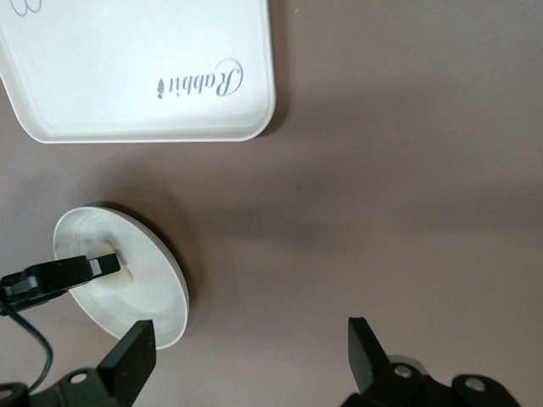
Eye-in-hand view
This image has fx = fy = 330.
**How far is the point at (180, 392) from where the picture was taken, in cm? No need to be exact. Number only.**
49

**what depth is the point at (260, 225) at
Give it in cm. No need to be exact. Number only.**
31

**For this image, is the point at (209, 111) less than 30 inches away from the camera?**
yes

